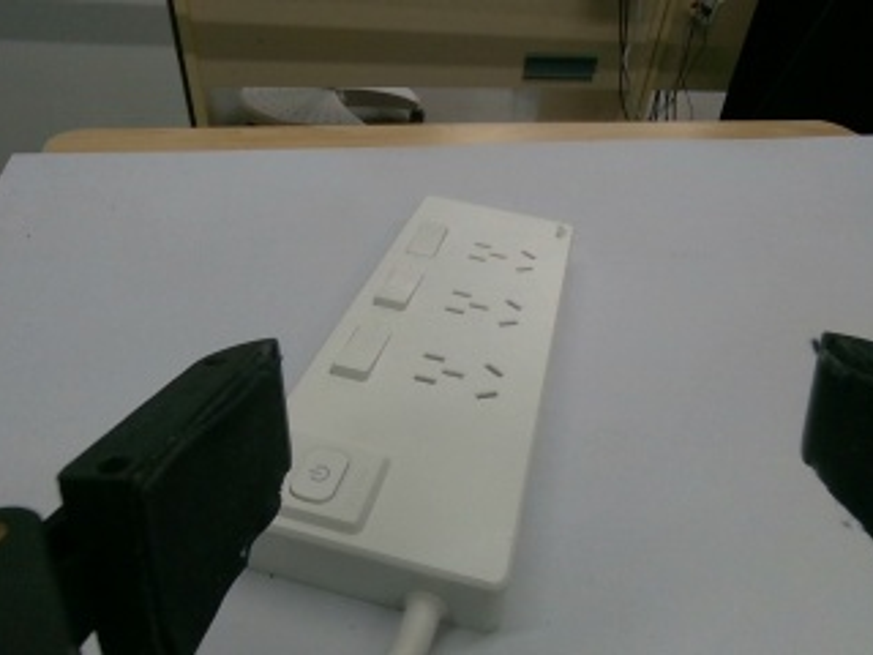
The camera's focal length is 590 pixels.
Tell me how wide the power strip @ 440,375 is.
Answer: 0.084 meters
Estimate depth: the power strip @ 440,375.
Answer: 0.221 meters
